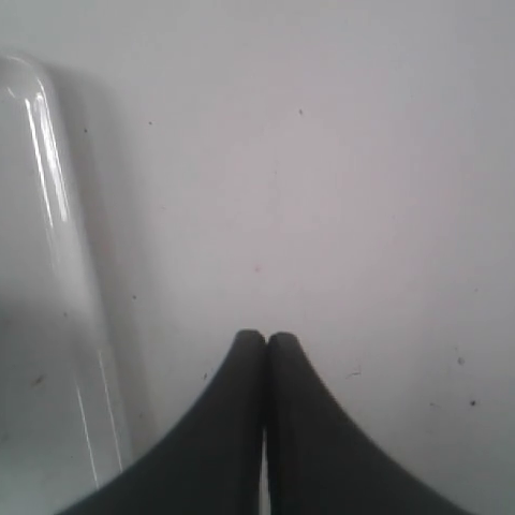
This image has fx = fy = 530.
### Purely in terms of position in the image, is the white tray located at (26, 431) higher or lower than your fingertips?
lower

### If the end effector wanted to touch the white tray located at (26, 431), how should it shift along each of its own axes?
100 mm to the left, 84 mm down and 81 mm forward

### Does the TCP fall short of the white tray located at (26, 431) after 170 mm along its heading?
nope

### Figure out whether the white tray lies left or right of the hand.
left

